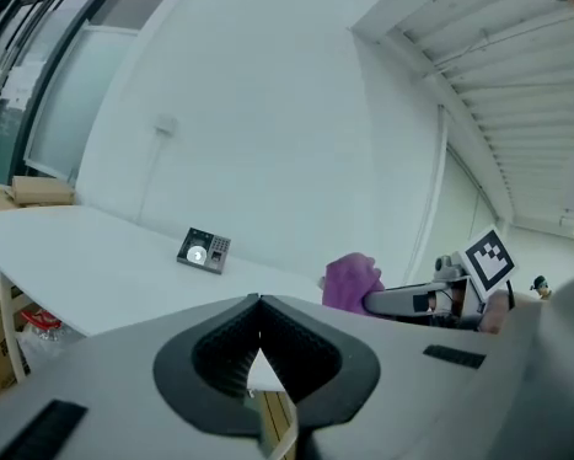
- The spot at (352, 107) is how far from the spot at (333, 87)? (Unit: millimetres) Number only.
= 170
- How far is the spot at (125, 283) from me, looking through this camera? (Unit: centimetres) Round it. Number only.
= 33
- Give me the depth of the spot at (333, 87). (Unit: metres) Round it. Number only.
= 0.94
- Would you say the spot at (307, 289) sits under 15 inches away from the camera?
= No
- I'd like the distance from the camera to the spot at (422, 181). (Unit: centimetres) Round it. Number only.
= 140
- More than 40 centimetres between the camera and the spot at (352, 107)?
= Yes
